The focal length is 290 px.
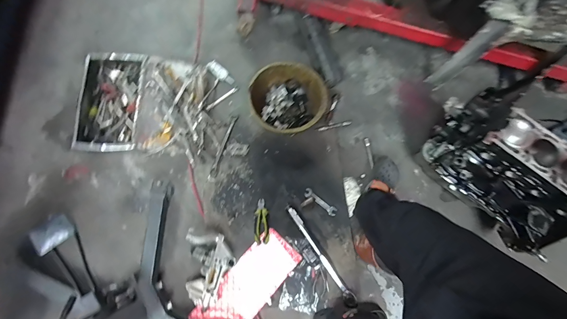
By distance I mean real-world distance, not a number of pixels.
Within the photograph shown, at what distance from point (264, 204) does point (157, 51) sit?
3.219 ft

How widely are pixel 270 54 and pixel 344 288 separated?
42.63 inches

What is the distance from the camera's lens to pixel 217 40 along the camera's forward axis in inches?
53.60

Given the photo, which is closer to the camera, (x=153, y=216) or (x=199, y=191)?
(x=153, y=216)

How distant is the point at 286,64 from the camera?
1.195 m

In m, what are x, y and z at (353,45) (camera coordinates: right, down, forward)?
(0.335, -0.546, 1.375)

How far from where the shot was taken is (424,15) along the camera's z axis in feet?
4.148

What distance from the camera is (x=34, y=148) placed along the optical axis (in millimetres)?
1214

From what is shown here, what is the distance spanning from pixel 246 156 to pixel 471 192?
883 millimetres

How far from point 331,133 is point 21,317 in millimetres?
1340

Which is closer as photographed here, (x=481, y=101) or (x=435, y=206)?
(x=481, y=101)

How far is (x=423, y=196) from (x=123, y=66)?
56.60 inches

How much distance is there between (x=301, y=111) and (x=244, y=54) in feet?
1.383

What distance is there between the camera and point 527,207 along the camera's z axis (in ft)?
3.109

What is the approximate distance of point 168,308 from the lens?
40.69 inches

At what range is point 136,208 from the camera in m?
1.193

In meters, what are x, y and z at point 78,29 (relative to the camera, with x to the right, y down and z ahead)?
(-0.937, -0.592, 1.304)

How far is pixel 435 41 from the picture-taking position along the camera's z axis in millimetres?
1248

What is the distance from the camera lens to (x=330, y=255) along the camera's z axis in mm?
1156

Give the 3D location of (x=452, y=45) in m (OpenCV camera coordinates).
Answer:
(0.730, -0.491, 1.233)
